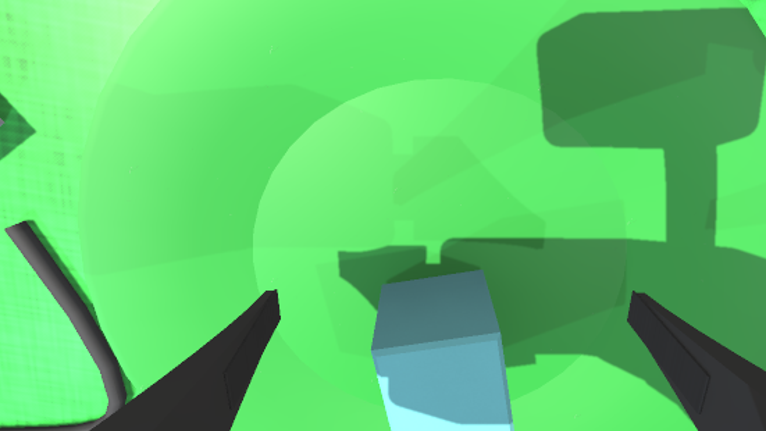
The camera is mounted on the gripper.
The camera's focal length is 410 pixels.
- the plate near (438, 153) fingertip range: 53 mm
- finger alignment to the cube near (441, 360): 4 mm left, then 16 mm down
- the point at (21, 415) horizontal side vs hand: left
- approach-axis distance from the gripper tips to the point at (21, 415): 38 mm
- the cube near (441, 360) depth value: 126 mm
